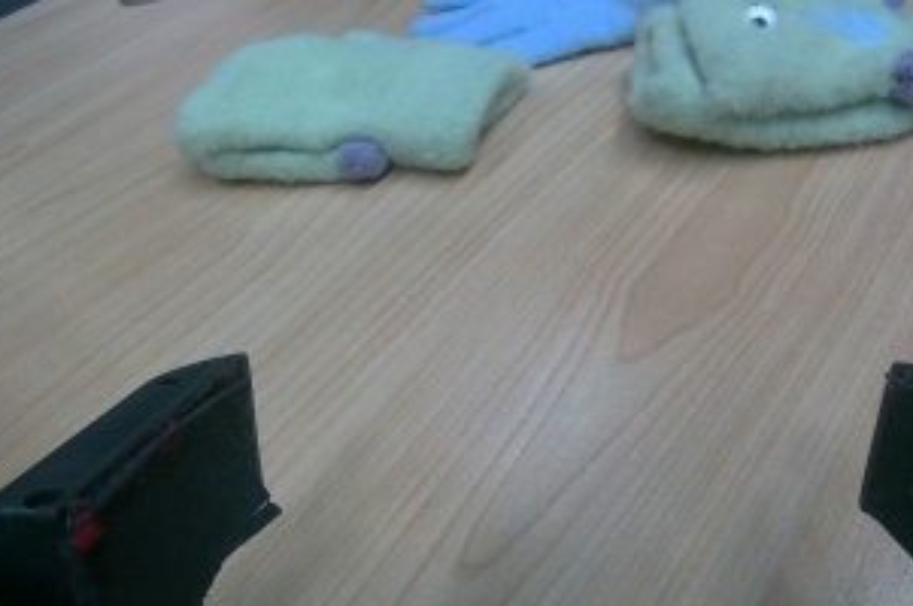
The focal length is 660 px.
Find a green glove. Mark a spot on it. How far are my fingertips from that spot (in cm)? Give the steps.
Where the fingertips would meet: pixel (556, 407), depth ≈ 11.4 cm
Green glove: pixel (359, 107), depth ≈ 21.5 cm
Ahead = object depth - fingertip depth = 21.5 - 11.4 = 10.1 cm
Right of the fingertips ≈ -5.6 cm
Down from the fingertips ≈ -9.2 cm
Total distance = √(ahead² + right² + down²) = √(10.1² + (-5.6)² + (-9.2)²) = 14.8 cm
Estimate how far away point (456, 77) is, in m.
0.219
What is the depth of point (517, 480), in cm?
13.5
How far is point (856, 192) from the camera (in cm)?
17.5
